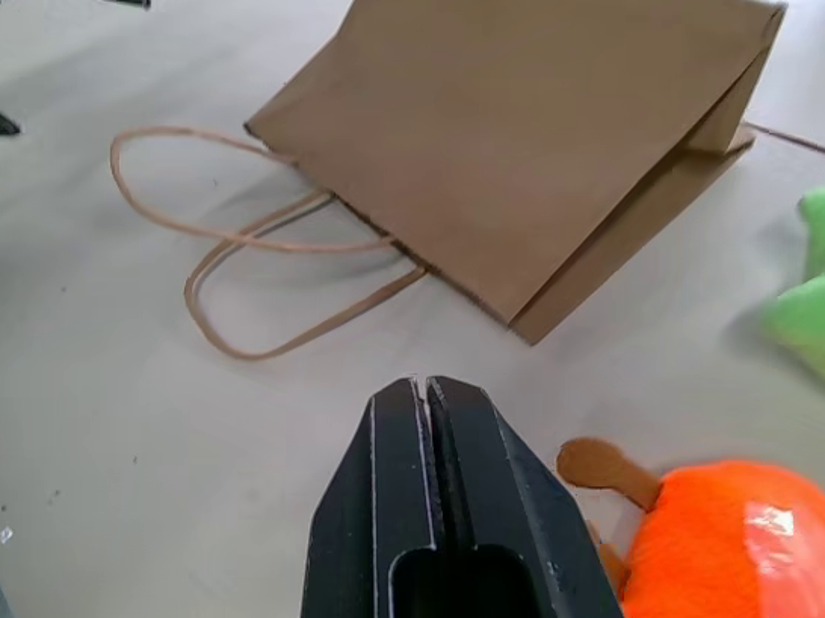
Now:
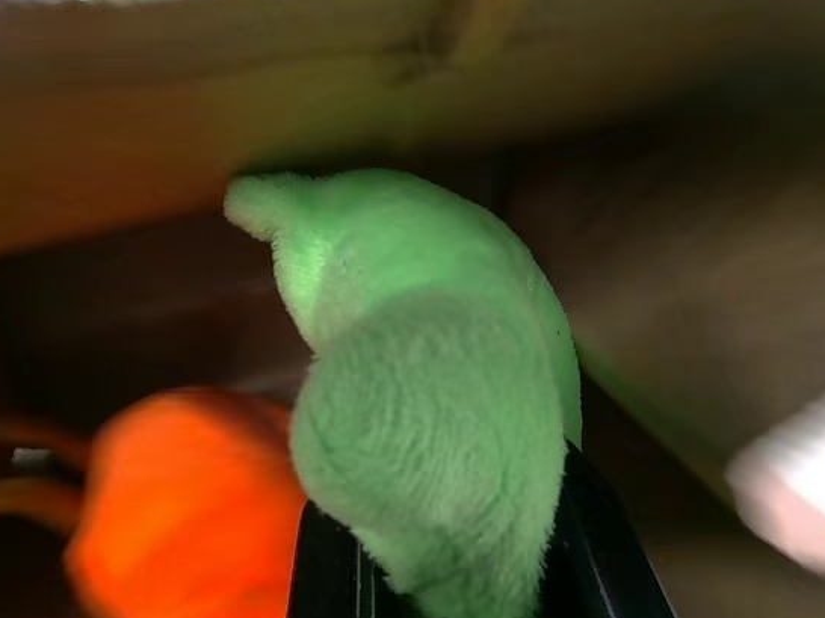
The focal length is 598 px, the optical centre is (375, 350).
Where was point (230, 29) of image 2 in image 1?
out of view
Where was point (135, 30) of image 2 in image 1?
out of view
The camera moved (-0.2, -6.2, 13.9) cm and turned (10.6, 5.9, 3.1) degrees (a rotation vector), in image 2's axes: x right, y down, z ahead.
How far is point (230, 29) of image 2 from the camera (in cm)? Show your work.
In image 1: out of view, so can't triangulate
Depth by eye ≈ 6.5 cm
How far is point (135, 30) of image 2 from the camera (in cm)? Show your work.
In image 1: out of view, so can't triangulate
Depth by eye ≈ 6.2 cm
